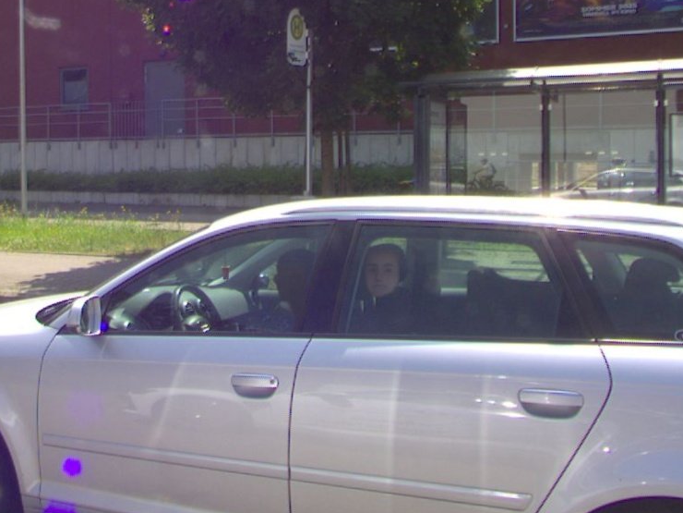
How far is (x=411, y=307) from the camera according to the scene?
4.18 m

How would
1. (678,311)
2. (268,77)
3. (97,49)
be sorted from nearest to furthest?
(678,311), (268,77), (97,49)

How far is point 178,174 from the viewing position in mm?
25358

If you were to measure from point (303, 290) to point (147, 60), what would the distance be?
1016 inches

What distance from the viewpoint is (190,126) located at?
27655 mm

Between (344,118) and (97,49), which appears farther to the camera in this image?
(97,49)

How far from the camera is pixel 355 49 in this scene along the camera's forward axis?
13.6 metres

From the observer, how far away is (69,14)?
94.0 feet

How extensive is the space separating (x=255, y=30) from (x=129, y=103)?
54.7 feet

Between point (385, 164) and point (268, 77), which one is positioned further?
point (385, 164)

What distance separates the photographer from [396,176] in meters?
22.9

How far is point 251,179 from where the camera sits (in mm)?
24081

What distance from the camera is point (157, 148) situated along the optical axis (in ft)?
85.9

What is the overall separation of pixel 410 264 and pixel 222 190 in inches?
802

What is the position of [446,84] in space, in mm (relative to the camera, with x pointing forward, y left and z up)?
(12446, -1329, 2187)

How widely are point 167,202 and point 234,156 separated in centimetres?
232

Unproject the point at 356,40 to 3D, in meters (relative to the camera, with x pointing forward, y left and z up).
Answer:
(13.57, -0.21, 3.06)

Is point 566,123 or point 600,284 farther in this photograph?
point 566,123

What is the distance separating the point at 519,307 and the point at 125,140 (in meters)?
26.2

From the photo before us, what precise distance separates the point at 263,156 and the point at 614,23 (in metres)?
9.18

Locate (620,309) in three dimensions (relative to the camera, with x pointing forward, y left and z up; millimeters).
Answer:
(3083, -824, -143)

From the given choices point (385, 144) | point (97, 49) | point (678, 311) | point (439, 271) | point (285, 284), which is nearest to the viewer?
point (678, 311)

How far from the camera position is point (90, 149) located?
88.3 feet
